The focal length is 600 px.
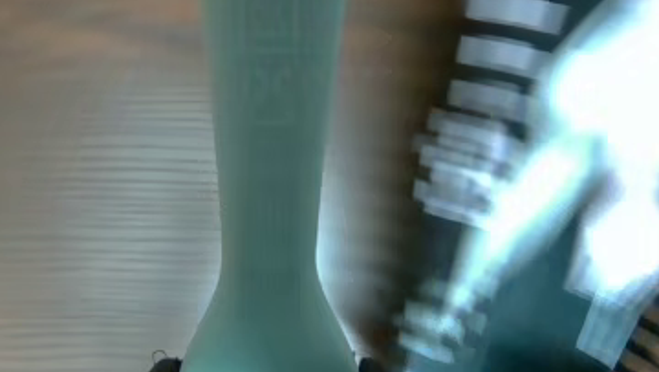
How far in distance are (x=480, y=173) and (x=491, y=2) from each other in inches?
2.49

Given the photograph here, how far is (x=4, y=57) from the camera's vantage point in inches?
7.65

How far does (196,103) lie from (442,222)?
0.353ft

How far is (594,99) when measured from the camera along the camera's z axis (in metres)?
0.23

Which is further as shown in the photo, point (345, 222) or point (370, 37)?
point (345, 222)

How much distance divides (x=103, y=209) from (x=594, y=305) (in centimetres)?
21.0

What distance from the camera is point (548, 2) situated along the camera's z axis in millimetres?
211

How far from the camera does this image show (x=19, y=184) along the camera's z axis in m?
0.21

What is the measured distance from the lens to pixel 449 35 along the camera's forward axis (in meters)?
0.21

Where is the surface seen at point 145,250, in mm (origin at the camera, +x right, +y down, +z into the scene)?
(-74, 26, 233)

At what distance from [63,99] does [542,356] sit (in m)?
0.23

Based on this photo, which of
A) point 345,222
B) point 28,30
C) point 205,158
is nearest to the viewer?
point 28,30

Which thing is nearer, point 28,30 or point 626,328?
point 28,30

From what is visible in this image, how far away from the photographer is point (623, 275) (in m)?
0.26

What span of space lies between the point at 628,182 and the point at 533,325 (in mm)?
73

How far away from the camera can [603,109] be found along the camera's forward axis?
0.23 m

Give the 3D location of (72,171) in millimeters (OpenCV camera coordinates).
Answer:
(-97, -6, 215)

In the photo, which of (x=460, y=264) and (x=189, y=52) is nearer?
(x=189, y=52)

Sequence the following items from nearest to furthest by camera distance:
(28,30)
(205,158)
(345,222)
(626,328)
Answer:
(28,30) → (205,158) → (345,222) → (626,328)

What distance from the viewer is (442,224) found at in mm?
245

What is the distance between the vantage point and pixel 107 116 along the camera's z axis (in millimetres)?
208

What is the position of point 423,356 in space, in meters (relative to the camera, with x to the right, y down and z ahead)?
(0.041, 0.076, 0.271)

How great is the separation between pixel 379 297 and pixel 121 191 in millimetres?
116
